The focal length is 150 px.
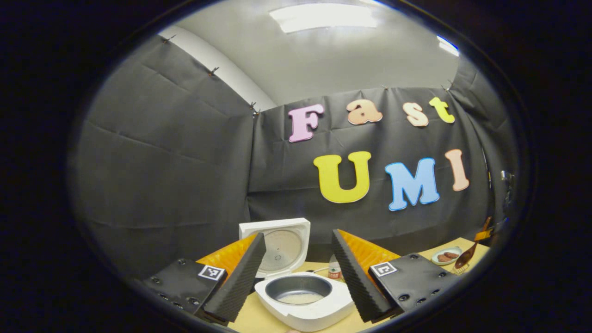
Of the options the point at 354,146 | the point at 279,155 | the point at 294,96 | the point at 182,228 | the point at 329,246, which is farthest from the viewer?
the point at 294,96

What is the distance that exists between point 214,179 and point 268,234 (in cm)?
61.7

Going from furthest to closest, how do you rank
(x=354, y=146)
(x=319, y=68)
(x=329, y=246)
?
(x=319, y=68)
(x=354, y=146)
(x=329, y=246)

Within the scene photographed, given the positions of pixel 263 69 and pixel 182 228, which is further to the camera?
pixel 263 69

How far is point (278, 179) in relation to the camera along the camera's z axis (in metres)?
1.05

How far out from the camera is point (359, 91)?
1.01 meters

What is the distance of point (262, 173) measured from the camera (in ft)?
3.71

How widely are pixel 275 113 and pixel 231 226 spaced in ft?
3.89

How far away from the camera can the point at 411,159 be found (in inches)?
27.77

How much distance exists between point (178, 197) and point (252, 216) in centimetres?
59.6

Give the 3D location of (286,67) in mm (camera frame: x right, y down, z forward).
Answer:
(-165, -1967, 1984)

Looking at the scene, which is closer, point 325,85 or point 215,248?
point 215,248

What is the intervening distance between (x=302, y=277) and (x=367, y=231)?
0.49m

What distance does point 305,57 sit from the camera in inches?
67.31

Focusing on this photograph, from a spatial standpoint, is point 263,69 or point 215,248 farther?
point 263,69

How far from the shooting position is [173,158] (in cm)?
55.8

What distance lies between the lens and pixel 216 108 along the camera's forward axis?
2.932 feet

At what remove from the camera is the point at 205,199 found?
735 mm

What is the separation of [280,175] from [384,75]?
2.53m

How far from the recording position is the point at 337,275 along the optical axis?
507mm

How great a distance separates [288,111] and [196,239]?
133.3cm

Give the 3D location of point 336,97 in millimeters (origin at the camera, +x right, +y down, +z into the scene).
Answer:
(346, -674, 1088)

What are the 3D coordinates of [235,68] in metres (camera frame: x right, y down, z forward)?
(-1.065, -1.970, 1.858)
